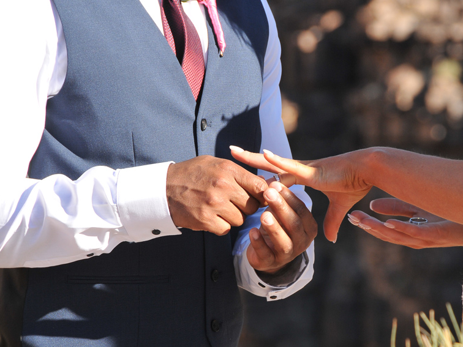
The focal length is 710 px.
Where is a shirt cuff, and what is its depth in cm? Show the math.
Pixel: (144, 202)
Endpoints: (139, 166), (150, 239)
Size in pixels = √((150 - 139)² + (239 - 166)²) = 74 px
Actual size ≈ 8.3 cm
Depth = focal length · actual size / size in pixels = 710 · 8.3 / 74 = 79.6 cm
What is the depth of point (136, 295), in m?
0.874
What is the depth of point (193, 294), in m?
0.911
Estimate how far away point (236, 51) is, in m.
0.987
